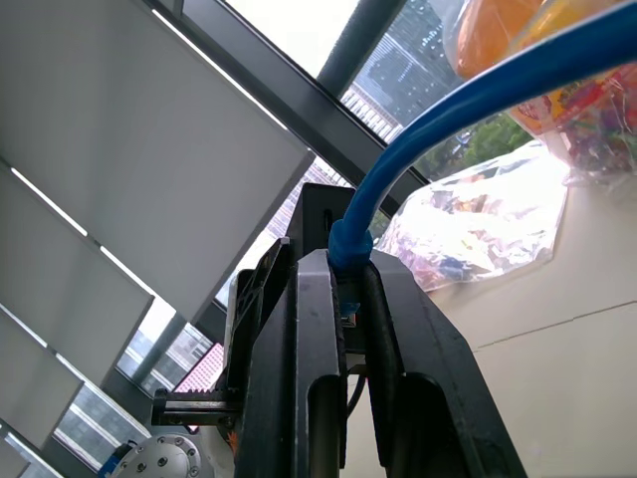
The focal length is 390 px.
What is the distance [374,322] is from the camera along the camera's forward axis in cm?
7.1

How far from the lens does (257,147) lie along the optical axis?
3.642 feet

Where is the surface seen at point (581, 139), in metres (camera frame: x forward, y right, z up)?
(0.325, 0.225, 0.084)

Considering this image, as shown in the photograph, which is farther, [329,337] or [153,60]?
[153,60]

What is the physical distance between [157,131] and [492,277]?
109.2 centimetres

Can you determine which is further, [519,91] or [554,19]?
[554,19]

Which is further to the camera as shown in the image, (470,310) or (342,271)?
(470,310)

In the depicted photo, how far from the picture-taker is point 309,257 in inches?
3.50

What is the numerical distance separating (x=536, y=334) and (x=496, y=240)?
0.430 ft

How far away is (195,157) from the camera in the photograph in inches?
46.87

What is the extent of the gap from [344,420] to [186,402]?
12.9cm

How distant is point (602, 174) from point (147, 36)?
118.3 cm

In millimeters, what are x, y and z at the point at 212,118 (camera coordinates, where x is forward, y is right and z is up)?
(1124, -291, 349)

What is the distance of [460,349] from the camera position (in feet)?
0.214

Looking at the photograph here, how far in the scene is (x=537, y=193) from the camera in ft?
1.389

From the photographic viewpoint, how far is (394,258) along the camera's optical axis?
88 millimetres

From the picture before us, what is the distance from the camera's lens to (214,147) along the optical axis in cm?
115.6

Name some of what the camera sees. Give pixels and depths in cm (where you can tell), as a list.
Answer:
- cable [477,95]
- box [316,213]: 14.7 cm
